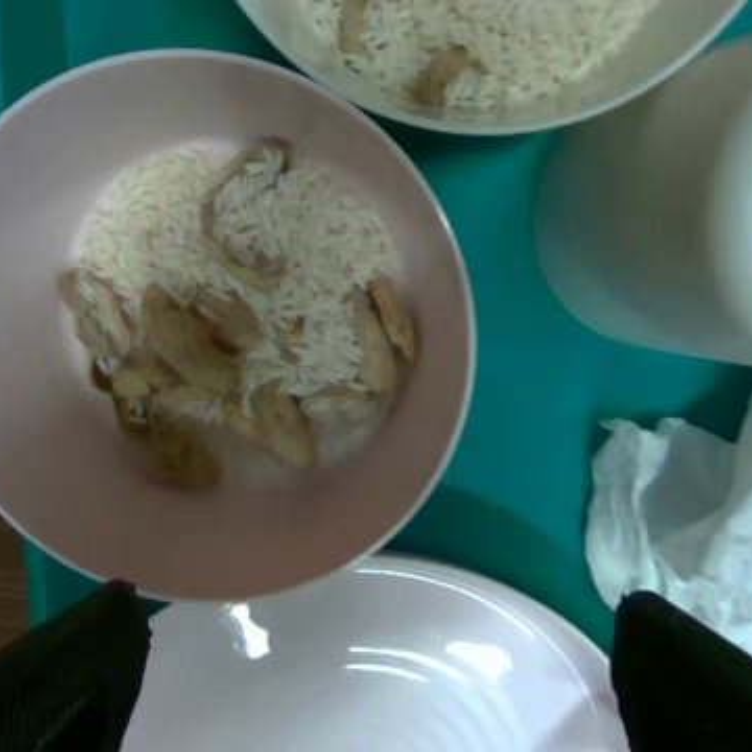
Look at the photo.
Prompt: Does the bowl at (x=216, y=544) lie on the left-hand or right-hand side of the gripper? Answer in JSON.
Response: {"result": "left"}

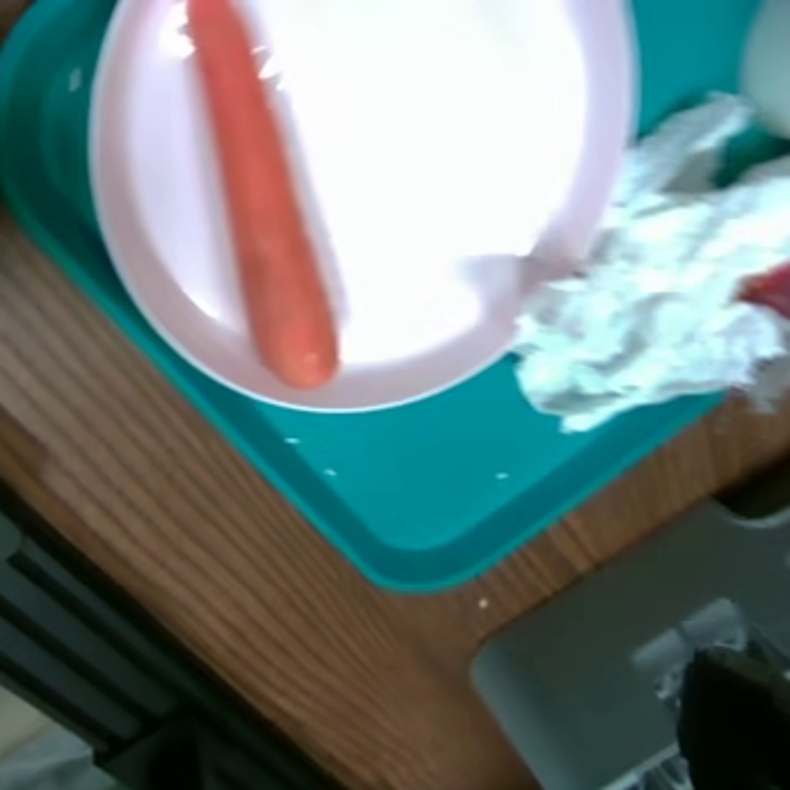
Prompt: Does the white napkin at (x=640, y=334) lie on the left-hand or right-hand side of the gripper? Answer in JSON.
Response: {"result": "right"}

